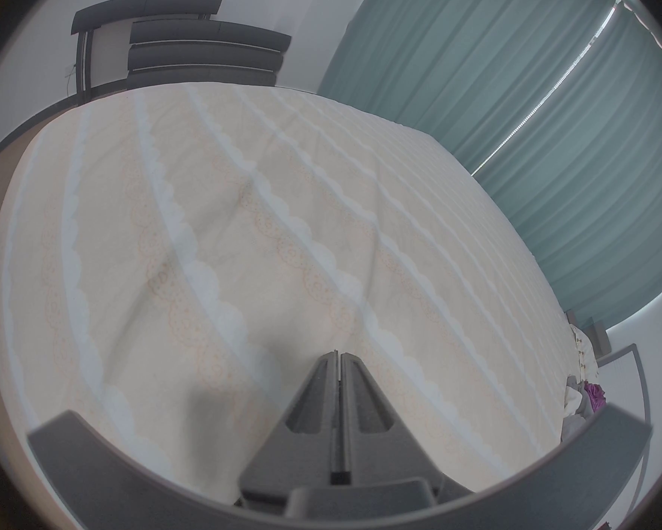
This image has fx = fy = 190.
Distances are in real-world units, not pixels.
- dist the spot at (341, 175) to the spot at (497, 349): 0.300 metres
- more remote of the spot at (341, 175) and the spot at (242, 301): the spot at (341, 175)
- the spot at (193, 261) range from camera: 0.104 metres
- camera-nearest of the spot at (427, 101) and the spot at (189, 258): the spot at (189, 258)
